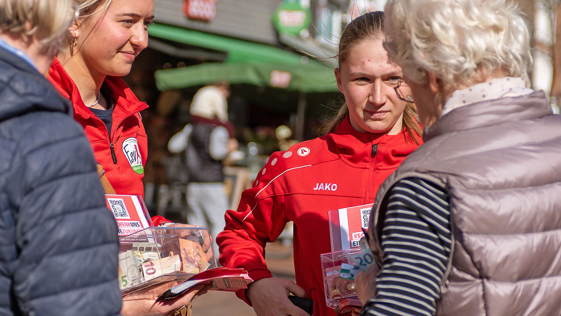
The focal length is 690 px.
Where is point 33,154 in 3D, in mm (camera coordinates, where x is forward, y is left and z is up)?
(1219, 439, 5)

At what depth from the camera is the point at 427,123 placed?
1647 mm

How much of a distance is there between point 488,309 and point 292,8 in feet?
45.6

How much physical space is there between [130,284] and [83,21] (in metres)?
0.86

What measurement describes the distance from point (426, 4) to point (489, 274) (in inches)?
23.7

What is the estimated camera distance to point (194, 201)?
847 cm

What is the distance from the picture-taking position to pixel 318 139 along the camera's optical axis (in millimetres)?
2432

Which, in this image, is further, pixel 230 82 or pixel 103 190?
pixel 230 82

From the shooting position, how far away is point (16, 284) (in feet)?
4.03

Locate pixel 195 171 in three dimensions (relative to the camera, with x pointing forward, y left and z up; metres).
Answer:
(8.32, 1.03, -0.17)

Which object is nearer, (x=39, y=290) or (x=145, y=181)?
(x=39, y=290)

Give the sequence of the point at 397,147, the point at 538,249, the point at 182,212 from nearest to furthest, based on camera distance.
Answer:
1. the point at 538,249
2. the point at 397,147
3. the point at 182,212

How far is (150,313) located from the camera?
1.86 metres

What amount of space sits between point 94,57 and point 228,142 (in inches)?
274

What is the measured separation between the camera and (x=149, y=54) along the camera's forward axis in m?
12.9

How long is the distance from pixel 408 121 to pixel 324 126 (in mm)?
364

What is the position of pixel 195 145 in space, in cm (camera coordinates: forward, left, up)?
(826, 102, 15)

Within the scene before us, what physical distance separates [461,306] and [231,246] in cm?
113

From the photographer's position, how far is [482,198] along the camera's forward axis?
55.1 inches

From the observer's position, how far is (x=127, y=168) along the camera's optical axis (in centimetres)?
225

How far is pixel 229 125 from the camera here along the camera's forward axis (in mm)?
9019

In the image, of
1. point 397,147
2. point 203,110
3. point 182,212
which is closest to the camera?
point 397,147

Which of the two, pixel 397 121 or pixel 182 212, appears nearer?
pixel 397 121
